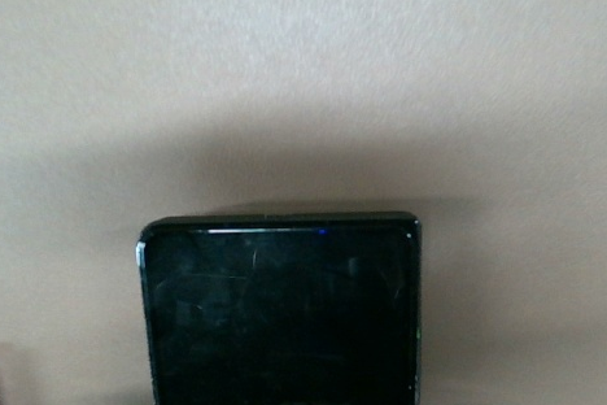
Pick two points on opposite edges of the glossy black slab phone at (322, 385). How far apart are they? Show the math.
Real span: about 6.8 cm
Edges: (154, 385), (415, 385)
Span in the image = 415 - 154 = 261 px
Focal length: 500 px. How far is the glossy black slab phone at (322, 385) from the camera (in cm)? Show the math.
Distance from the camera = focal length * real span / span in the image = 500 * 6.8 / 261 = 13.0 cm
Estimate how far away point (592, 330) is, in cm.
14.9
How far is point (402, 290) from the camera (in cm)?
12.5
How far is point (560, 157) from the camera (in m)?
0.13
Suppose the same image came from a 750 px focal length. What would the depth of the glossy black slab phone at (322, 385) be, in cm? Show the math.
Distance from the camera = focal length * real span / span in the image = 750 * 6.8 / 261 = 19.5 cm
